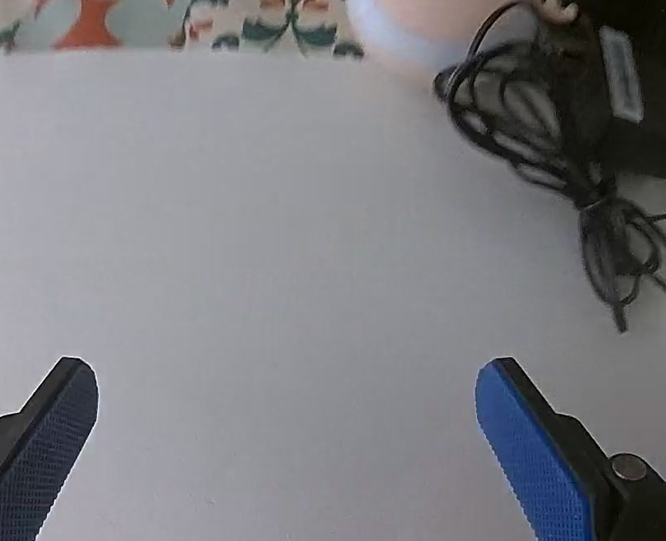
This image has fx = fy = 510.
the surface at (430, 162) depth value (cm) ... 17.1
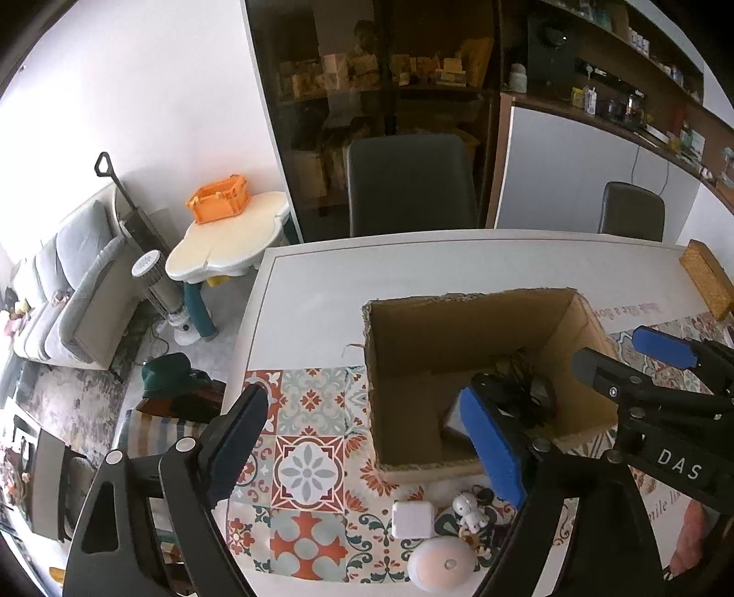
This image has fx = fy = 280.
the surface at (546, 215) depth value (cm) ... 95.9
